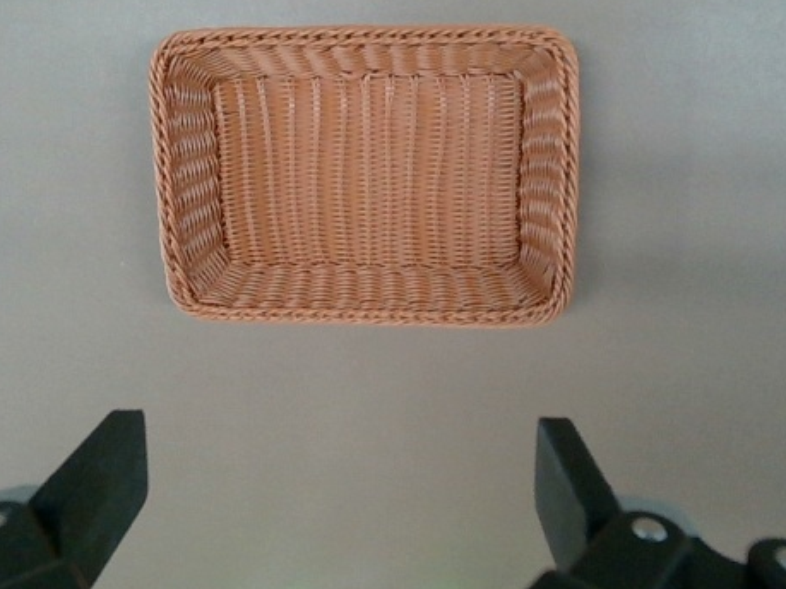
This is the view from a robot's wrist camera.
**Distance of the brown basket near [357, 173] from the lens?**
Approx. 59.9 cm.

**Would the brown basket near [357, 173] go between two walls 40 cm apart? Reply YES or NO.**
YES.

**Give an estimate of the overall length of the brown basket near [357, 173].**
Approx. 34.4 cm.

